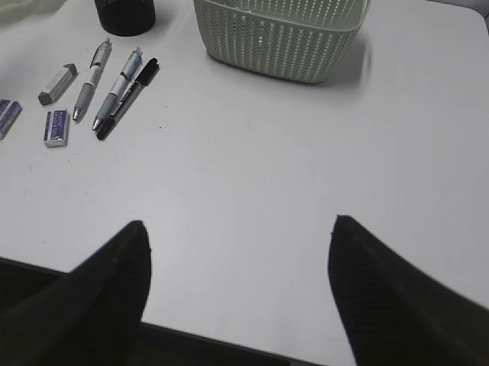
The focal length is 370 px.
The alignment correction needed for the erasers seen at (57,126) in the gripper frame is 19.5 centimeters to the left and 5.4 centimeters down.
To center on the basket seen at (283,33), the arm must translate right.
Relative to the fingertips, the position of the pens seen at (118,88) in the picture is higher.
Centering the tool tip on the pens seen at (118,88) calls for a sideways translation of 14.2 centimeters to the left.
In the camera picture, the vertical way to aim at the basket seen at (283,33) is up.
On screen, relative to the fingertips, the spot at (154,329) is lower.
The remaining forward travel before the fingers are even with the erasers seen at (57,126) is 29.9 centimeters.
